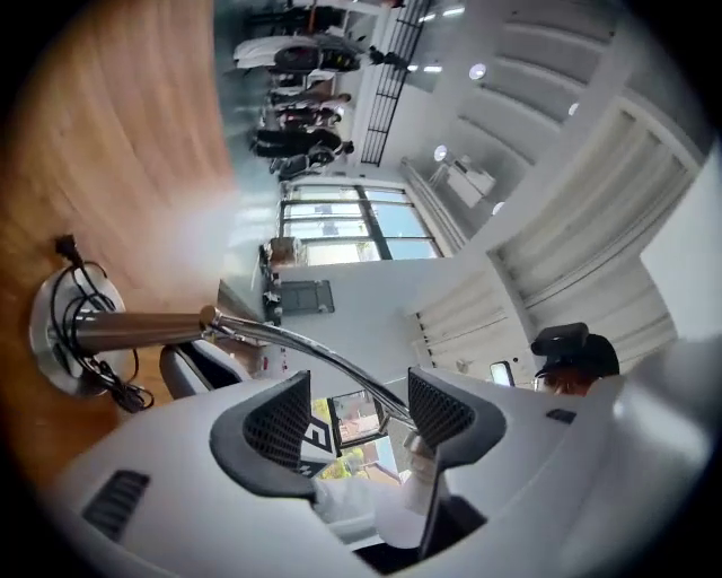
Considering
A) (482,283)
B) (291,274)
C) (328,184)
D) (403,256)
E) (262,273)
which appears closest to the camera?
(482,283)

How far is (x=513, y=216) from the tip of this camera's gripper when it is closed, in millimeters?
1785

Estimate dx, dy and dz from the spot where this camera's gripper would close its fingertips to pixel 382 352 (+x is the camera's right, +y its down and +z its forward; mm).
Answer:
(386, 1095, 2784)

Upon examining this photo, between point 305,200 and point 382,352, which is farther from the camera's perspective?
point 305,200

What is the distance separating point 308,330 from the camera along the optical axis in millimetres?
2800

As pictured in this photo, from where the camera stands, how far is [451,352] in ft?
7.828

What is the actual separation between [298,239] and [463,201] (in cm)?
514.7

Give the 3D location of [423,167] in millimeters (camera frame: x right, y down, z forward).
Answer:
(2576, -4945, 5912)

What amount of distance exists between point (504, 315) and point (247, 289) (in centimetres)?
309.0

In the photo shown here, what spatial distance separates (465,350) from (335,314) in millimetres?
2177

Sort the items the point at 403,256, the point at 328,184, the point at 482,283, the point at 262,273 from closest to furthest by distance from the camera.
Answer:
the point at 482,283 < the point at 262,273 < the point at 403,256 < the point at 328,184

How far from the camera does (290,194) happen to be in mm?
4647

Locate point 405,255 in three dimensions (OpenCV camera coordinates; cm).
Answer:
(119.9, -86.8, 443.6)

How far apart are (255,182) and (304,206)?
233.2 centimetres

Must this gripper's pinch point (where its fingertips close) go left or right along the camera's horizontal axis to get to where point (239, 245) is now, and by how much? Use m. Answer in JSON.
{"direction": "left", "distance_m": 1.503}

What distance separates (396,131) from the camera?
4.669 m

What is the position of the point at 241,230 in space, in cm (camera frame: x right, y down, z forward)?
(-154.1, -74.4, 189.4)

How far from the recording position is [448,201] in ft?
16.457

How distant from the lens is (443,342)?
2559mm

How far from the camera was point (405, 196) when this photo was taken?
5.838 m

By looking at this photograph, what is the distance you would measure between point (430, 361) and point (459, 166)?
5052 millimetres

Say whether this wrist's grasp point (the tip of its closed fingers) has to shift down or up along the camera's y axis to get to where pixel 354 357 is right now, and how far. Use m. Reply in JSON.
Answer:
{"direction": "down", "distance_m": 1.124}

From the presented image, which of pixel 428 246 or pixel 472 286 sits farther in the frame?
pixel 428 246

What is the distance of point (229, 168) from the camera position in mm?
536

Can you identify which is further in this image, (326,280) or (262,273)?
(326,280)

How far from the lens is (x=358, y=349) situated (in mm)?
2840

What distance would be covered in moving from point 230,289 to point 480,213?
19.720ft
